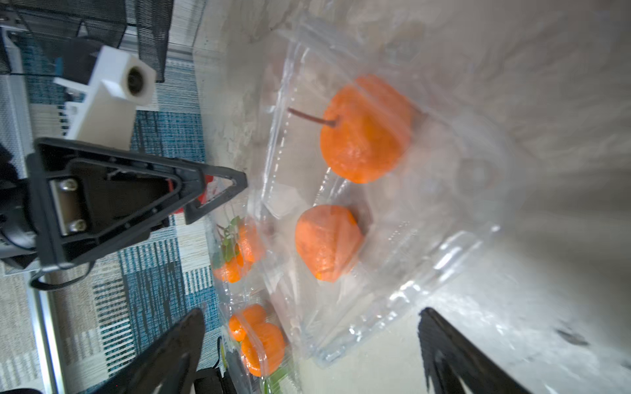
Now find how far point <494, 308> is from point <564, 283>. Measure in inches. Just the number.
1.3
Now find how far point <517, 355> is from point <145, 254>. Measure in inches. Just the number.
31.5
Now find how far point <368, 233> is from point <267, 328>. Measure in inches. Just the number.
10.0
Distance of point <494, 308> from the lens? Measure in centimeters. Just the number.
11.6
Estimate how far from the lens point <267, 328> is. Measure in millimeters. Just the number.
338
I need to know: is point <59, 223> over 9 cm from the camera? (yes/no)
yes
